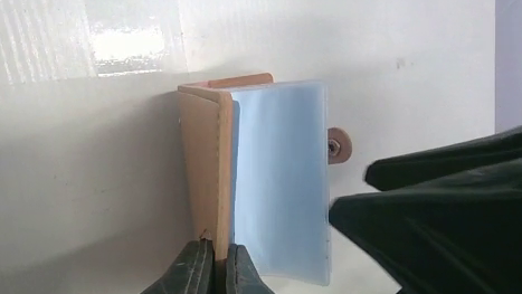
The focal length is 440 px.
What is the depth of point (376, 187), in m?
0.243
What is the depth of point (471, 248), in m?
0.160
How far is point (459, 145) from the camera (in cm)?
21.9
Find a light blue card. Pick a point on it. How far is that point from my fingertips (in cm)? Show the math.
Where the fingertips would meet: pixel (219, 247), depth ~ 15.0 cm
Light blue card: pixel (281, 182), depth ~ 18.4 cm
Ahead = object depth - fingertip depth = 18.4 - 15.0 = 3.4 cm
Right of the fingertips ~ 2.5 cm
Down from the fingertips ~ -2.3 cm
Distance = sqrt(ahead**2 + right**2 + down**2) = sqrt(3.4**2 + 2.5**2 + (-2.3)**2) = 4.8 cm
